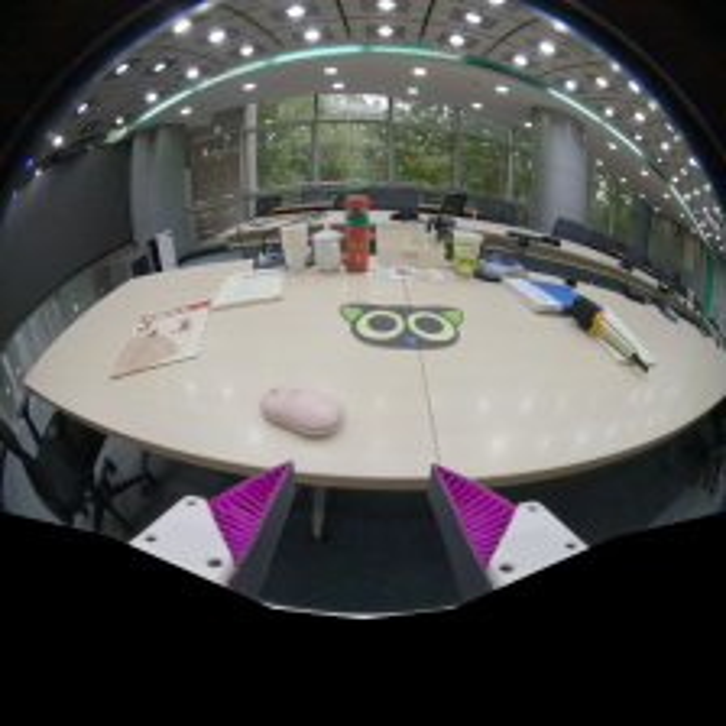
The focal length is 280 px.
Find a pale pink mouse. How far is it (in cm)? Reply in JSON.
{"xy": [303, 409], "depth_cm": 30.8}
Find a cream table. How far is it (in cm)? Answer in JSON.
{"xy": [422, 406], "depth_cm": 35.0}
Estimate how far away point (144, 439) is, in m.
0.281
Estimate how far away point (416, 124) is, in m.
3.775
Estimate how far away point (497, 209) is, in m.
2.855
